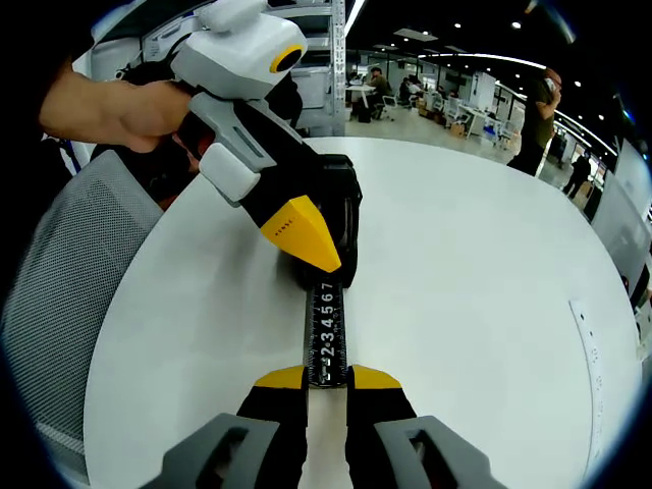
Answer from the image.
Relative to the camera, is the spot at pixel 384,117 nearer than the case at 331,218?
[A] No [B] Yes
A

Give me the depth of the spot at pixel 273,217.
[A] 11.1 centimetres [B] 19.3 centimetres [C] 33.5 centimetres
A

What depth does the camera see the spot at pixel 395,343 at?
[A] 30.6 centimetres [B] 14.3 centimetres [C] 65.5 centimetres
B

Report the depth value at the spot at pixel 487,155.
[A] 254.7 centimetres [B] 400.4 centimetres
A

